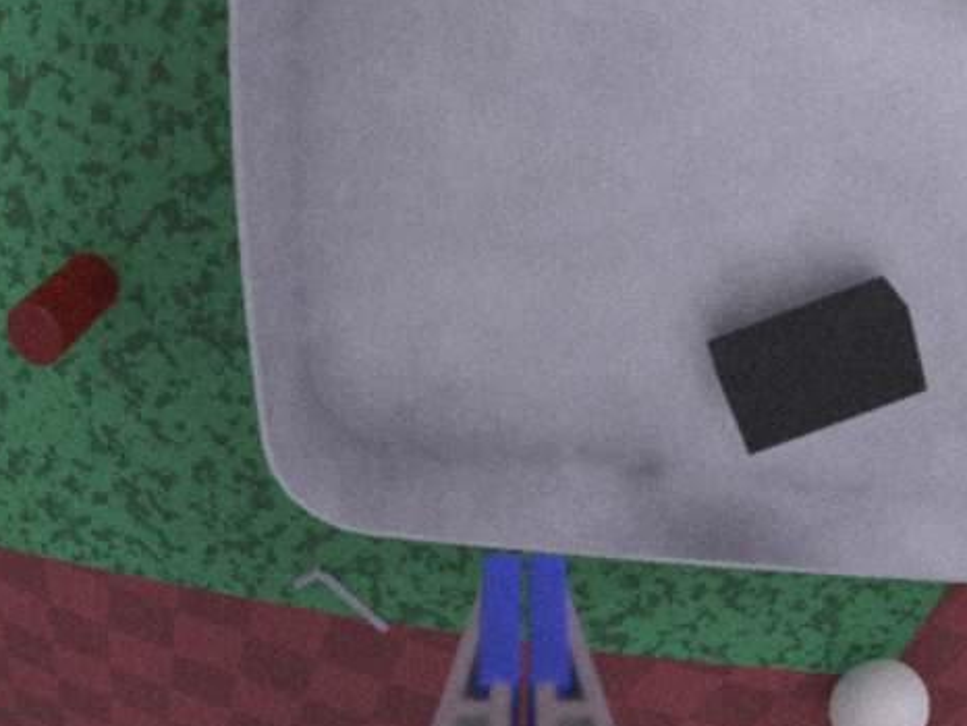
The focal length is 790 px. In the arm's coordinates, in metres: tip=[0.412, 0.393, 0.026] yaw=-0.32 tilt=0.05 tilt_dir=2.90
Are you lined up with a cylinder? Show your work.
Cylinder: at (61, 308)
Where the gripper would land: (547, 265)
Gap right in the image: about -0.134 m
Gap up in the image: about 0.002 m
Image right, in the arm's axes = (cos(yaw), sin(yaw)) = (cos(-0.32), sin(-0.32)) = (0.949, -0.315)
Image up, in the arm's axes = (-sin(yaw), cos(yaw)) = (0.315, 0.949)
Move = gap right * image right + gap up * image up = -0.134 * (0.949, -0.315) + 0.002 * (0.315, 0.949) = (-0.127, 0.044) m
New position = tip + move = (0.412, 0.393) + (-0.127, 0.044) = (0.285, 0.437) m
Length of the move = sqrt((-0.127)^2 + 0.044^2) = 0.134 m
Lined up (within 0.02 m)? 0.134 >= 0.02, so no
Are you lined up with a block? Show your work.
Block: at (818, 364)
Where the gripper would land: (547, 265)
Gap right in the image: about 0.073 m
Gap up in the image: about -0.015 m
Image right, in the arm's axes = (cos(yaw), sin(yaw)) = (cos(-0.32), sin(-0.32)) = (0.949, -0.315)
Image up, in the arm's axes = (-sin(yaw), cos(yaw)) = (0.315, 0.949)
Move = gap right * image right + gap up * image up = 0.073 * (0.949, -0.315) + (-0.015) * (0.315, 0.949) = (0.065, -0.037) m
New position = tip + move = (0.412, 0.393) + (0.065, -0.037) = (0.477, 0.356) m
Length of the move = sqrt(0.065^2 + (-0.037)^2) = 0.075 m
Lined up (within 0.02 m)? 0.075 >= 0.02, so no
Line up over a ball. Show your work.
Ball: at (878, 708)
Where the gripper would land: (547, 265)
Gap right in the image: about 0.134 m
Gap up in the image: about -0.158 m
Image right, in the arm's axes = (cos(yaw), sin(yaw)) = (cos(-0.32), sin(-0.32)) = (0.949, -0.315)
Image up, in the arm's axes = (-sin(yaw), cos(yaw)) = (0.315, 0.949)
Move = gap right * image right + gap up * image up = 0.134 * (0.949, -0.315) + (-0.158) * (0.315, 0.949) = (0.077, -0.192) m
New position = tip + move = (0.412, 0.393) + (0.077, -0.192) = (0.489, 0.201) m
Length of the move = sqrt(0.077^2 + (-0.192)^2) = 0.207 m
Lined up already (within 0.02 m)? 0.207 >= 0.02, so no
